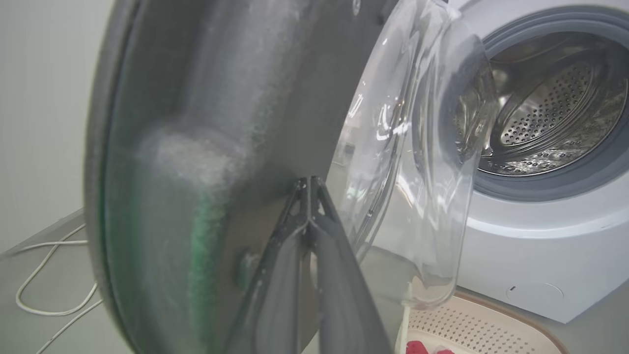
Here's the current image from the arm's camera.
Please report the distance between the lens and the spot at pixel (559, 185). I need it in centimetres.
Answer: 44.4 centimetres.
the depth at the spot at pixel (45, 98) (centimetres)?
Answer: 67.4 centimetres.
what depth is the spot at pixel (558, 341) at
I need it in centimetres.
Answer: 40.4 centimetres.
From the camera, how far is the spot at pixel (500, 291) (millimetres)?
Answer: 585 millimetres.
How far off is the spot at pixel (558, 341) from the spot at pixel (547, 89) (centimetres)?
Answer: 64.7 centimetres.
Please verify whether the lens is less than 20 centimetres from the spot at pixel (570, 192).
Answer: No.
